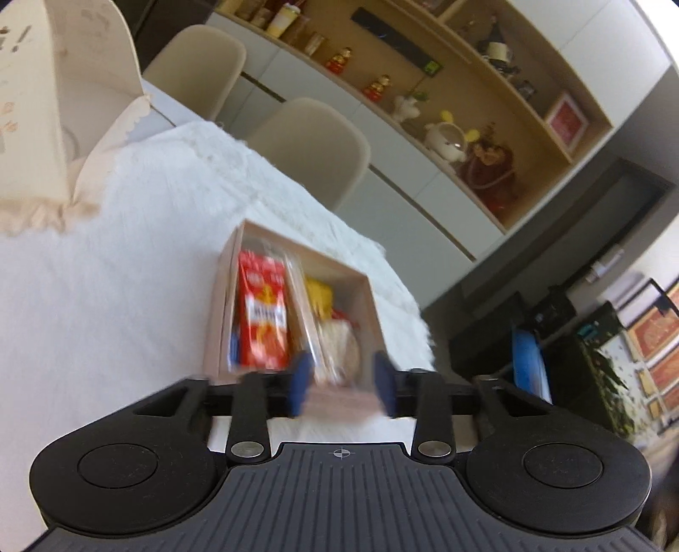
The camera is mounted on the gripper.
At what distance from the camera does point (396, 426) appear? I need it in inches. approximately 15.6 inches
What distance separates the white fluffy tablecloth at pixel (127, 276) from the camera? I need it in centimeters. approximately 28.1 centimeters
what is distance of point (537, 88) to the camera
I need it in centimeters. approximately 107.3 centimeters
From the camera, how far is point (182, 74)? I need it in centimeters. approximately 98.5 centimeters
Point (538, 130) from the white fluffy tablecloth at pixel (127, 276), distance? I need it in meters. approximately 1.539 meters
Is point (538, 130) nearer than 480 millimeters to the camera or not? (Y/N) N
